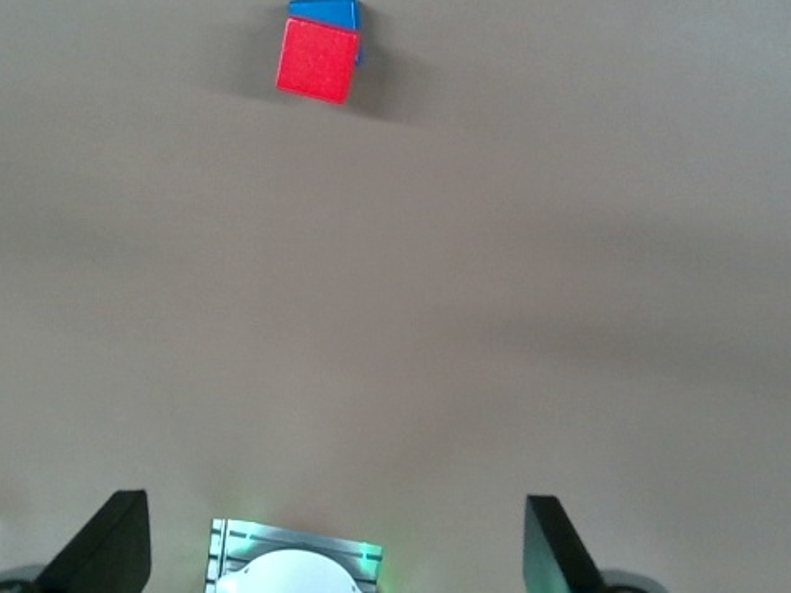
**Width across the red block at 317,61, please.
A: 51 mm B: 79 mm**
A

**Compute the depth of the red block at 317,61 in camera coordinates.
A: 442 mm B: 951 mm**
A

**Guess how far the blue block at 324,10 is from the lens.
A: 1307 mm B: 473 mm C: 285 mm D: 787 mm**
B

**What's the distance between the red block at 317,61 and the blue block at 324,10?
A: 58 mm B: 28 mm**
A

